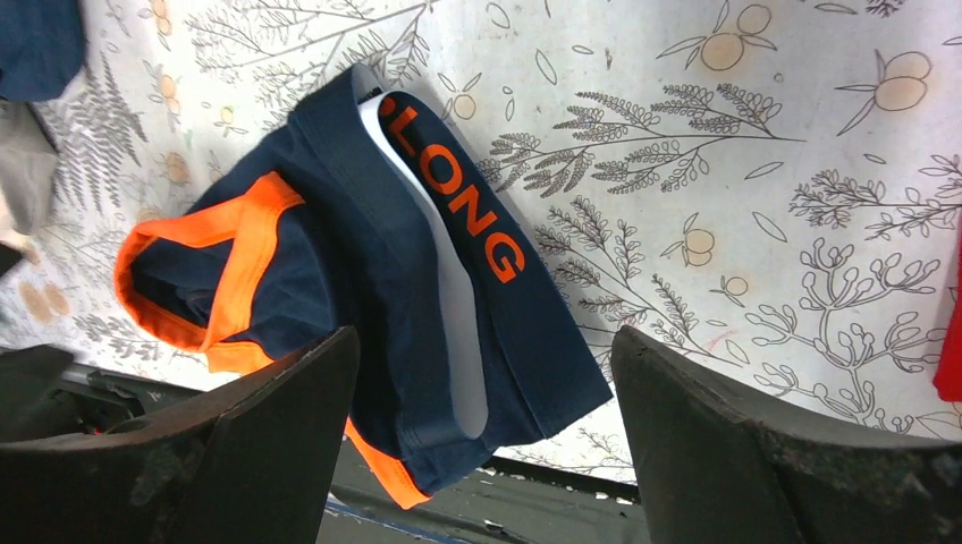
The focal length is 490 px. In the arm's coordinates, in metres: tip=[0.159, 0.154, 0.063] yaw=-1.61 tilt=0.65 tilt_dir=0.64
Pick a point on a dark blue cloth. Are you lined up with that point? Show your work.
Dark blue cloth: pixel (41, 25)
Spot straight below the gripper: (536, 284)
Error right in the picture: about -0.275 m
Error up in the picture: about 0.102 m
Picture right, in the arm's axes = (cos(yaw), sin(yaw)) = (cos(-1.61), sin(-1.61)) = (-0.039, -0.999)
Picture up, in the arm's axes = (-sin(yaw), cos(yaw)) = (0.999, -0.039)
Move = error right * picture right + error up * picture up = -0.275 * (-0.039, -0.999) + 0.102 * (0.999, -0.039) = (0.113, 0.271) m
New position = tip + move = (0.159, 0.154) + (0.113, 0.271) = (0.272, 0.425) m
Length of the move = sqrt(0.113^2 + 0.271^2) = 0.294 m
Lined up (within 0.02 m)? 0.294 >= 0.02, so no
